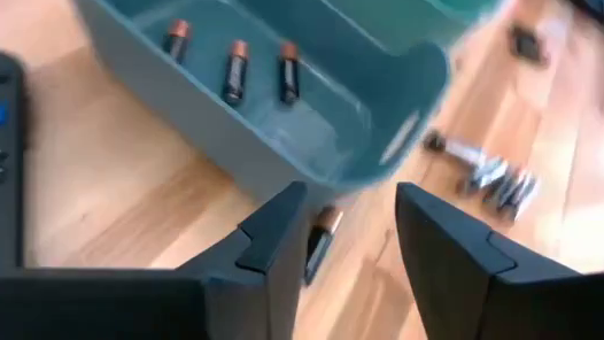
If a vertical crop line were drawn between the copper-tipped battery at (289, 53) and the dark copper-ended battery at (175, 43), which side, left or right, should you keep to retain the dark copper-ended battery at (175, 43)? left
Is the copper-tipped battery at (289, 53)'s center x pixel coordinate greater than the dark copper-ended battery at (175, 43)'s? yes
